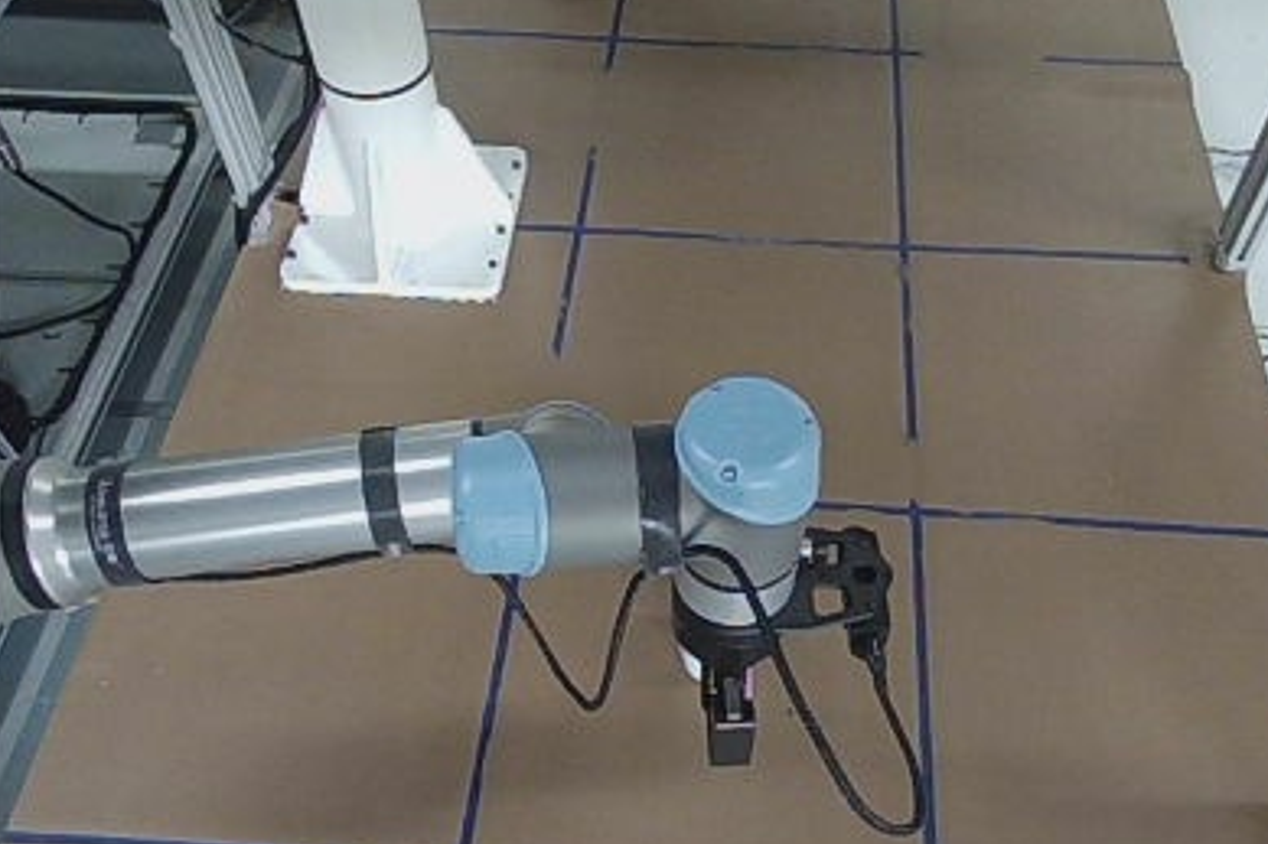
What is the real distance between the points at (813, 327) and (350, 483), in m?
0.776
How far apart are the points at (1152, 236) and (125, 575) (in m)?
1.250
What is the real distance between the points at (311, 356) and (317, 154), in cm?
24.6
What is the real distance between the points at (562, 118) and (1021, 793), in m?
1.074
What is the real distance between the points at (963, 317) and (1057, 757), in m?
0.549
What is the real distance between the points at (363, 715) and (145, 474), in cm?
42.7
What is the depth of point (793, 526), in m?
0.639
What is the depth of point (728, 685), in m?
0.783
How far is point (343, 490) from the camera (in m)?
0.729
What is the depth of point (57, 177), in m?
2.611
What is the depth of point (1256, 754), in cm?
108.4
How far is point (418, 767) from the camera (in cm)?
107.9
